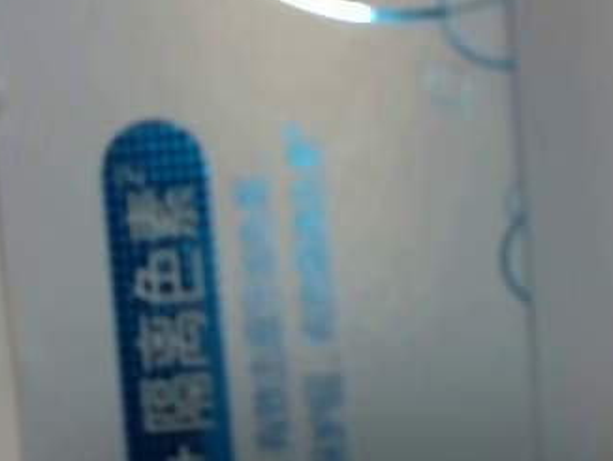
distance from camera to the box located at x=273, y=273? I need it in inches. From the viewpoint of this photo, the box located at x=273, y=273 is 3.2 in away.
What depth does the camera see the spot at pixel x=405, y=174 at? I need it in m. The spot at pixel x=405, y=174 has a depth from the camera of 0.083 m.
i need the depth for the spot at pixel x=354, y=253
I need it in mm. The camera sees the spot at pixel x=354, y=253 at a depth of 83 mm.
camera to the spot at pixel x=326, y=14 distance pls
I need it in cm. The camera sees the spot at pixel x=326, y=14 at a depth of 8.2 cm.
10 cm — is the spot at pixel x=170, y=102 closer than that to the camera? Yes
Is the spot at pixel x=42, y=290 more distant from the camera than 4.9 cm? Yes
